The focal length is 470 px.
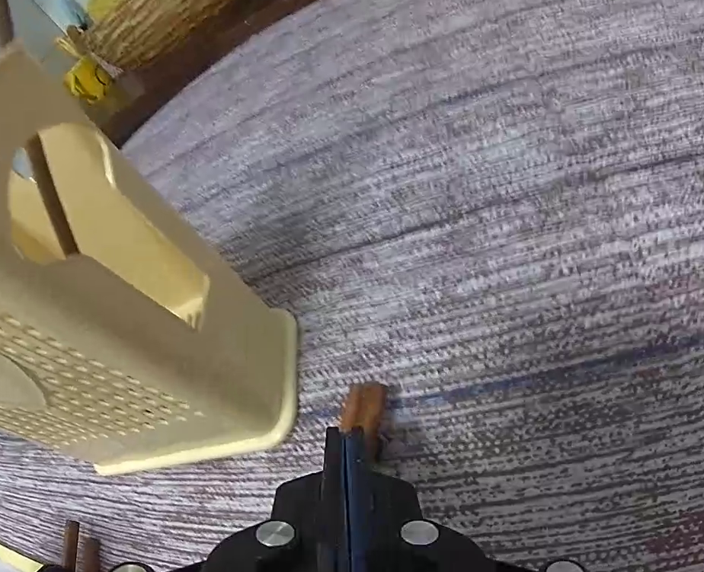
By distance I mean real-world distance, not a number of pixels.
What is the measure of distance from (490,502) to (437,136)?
168 mm

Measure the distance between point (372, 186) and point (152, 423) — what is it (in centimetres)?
14.5

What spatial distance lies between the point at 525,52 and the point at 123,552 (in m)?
0.33

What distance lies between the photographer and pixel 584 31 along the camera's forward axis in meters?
0.21

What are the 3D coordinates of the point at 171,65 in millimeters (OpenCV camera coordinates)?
(-280, -351, 642)

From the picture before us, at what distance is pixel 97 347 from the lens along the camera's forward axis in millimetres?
109

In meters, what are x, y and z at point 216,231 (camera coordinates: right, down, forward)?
(-0.081, -0.034, 0.272)

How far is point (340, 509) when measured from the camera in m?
0.08

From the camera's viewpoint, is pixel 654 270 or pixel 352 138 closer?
pixel 654 270

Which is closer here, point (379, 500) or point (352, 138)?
point (379, 500)

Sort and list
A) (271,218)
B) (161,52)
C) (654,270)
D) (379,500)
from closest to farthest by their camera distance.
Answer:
(379,500) → (654,270) → (271,218) → (161,52)

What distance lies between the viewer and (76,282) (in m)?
0.10

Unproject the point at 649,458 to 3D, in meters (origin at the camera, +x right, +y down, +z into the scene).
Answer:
(0.083, 0.046, 0.105)

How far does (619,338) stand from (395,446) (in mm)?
80

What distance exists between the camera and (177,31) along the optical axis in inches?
24.36

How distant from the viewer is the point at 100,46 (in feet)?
2.04

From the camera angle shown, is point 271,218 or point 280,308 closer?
point 280,308

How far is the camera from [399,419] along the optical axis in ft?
0.49

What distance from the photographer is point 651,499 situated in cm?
9.8

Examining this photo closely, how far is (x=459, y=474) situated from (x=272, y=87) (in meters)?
0.33

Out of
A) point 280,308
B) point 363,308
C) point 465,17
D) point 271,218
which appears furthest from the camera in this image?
point 465,17

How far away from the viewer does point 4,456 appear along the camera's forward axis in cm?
26.5

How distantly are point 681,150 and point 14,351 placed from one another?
0.24 meters
